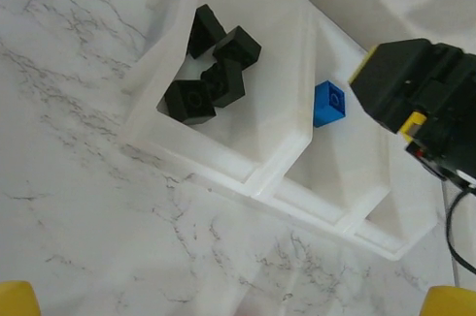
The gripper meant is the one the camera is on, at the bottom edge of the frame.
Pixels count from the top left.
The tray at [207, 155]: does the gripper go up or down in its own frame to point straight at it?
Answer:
down
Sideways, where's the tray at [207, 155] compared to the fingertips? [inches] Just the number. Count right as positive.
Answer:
-0.7
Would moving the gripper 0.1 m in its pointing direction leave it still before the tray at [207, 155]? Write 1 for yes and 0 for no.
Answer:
1
